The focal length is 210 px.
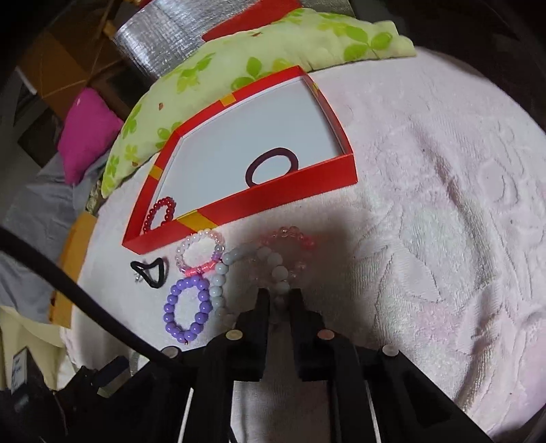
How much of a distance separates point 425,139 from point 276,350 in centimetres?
21.1

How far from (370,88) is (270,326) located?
299 mm

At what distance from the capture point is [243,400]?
0.357ft

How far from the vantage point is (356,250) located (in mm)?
124

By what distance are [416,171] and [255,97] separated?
11.33 inches

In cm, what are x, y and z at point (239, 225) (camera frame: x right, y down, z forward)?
(-3.1, -1.2, 17.4)

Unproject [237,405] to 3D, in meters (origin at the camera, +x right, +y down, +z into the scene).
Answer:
(-0.027, 0.113, 0.108)

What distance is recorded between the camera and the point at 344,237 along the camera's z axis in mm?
131

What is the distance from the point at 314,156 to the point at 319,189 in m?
0.042

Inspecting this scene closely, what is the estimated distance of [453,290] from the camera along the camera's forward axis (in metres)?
0.086

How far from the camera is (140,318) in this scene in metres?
0.184

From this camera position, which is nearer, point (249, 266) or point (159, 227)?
point (249, 266)

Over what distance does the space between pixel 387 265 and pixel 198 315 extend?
0.445 ft

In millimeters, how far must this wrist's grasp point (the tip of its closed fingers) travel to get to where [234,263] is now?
48

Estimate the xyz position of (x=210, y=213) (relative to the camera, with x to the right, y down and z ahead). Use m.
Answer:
(-0.055, -0.022, 0.166)

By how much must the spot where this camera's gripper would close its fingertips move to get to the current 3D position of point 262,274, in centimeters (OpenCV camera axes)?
(-1.1, -1.2, 1.5)

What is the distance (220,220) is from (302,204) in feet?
0.232

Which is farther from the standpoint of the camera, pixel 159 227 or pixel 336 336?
pixel 159 227

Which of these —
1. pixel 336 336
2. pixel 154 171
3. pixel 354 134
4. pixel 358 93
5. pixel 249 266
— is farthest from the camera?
pixel 154 171

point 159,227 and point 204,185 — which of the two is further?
point 204,185

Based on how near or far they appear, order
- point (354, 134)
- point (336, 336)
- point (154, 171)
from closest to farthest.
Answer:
1. point (336, 336)
2. point (354, 134)
3. point (154, 171)

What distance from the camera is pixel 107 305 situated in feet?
0.763

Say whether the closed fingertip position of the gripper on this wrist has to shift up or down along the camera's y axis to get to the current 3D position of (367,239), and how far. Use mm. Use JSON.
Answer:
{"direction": "up", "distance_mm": 37}

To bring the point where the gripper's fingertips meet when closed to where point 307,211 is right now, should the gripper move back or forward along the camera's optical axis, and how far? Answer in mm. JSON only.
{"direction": "forward", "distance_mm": 23}

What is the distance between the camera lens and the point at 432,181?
12.2 centimetres

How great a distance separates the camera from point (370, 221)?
129 millimetres

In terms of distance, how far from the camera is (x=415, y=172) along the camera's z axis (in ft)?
0.431
